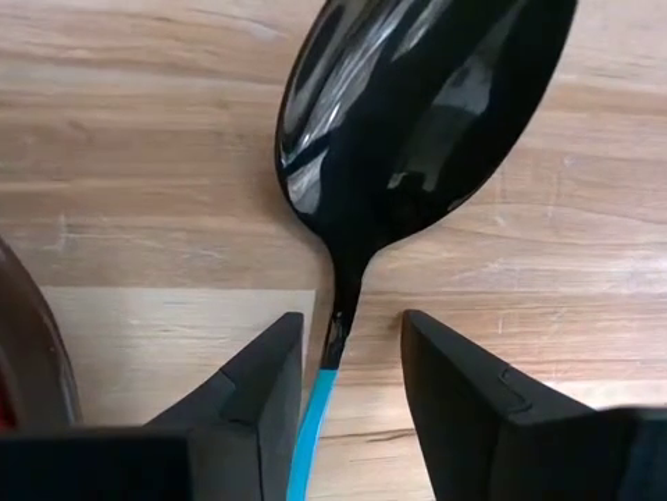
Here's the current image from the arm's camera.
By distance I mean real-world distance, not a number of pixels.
Operator: Length of the straight line joining the spot at pixel 141,42 and the spot at pixel 327,242?
Robot: Roughly 51 millimetres
Operator: If I drew a straight line from the spot at pixel 306,117 to the spot at pixel 9,340, how long would it be?
Robot: Roughly 64 millimetres
Operator: What is the distance between the camera and the spot at pixel 306,117?
Robot: Roughly 78 millimetres
Operator: Estimate, in the real 3D scene, the distance from the spot at pixel 117,317 to the spot at pixel 288,109.
Robot: Roughly 62 millimetres
Operator: depth of the spot at pixel 141,42
Robot: Roughly 75 millimetres
Operator: is the camera less than 42 millimetres away from the spot at pixel 327,242
(Y/N)
Robot: N
Operator: Please tell me the depth of the spot at pixel 117,317 as seen from the camera.
Robot: Roughly 99 millimetres
